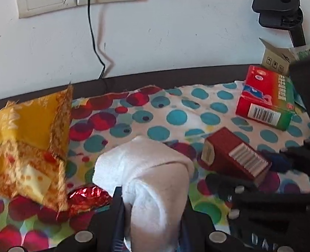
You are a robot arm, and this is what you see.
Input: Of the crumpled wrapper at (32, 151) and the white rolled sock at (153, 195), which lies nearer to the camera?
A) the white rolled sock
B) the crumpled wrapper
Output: A
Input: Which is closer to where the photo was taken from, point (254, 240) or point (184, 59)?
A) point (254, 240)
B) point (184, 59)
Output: A
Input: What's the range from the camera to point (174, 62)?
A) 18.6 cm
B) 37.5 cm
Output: B
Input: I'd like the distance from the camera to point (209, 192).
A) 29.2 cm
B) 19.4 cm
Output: B
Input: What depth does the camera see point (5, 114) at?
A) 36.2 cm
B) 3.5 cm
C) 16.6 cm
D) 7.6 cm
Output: C
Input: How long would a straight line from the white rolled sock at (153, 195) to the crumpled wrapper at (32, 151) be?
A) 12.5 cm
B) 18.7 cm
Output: A
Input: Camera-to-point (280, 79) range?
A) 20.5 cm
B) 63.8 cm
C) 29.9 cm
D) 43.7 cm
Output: C
